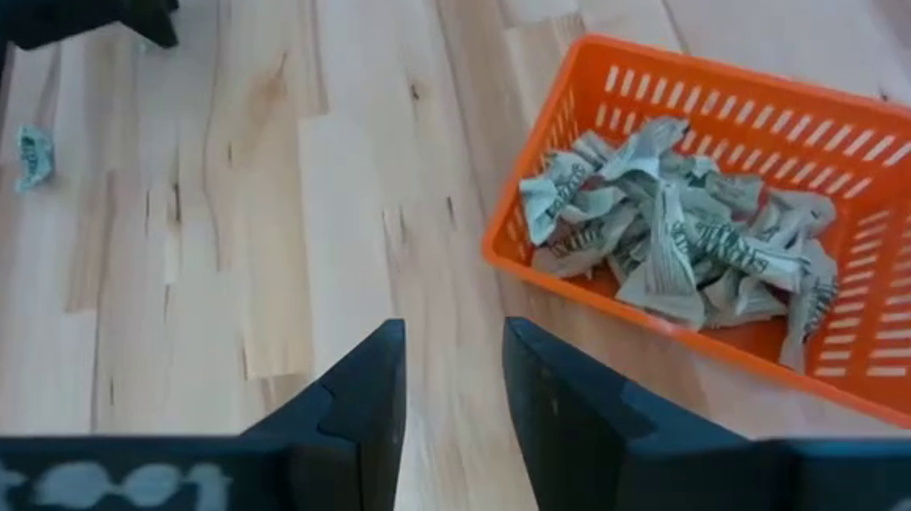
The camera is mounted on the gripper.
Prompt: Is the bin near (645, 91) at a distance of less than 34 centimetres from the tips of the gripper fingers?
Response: Yes

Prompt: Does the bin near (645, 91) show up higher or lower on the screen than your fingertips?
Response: Higher

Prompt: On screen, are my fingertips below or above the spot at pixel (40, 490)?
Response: Above

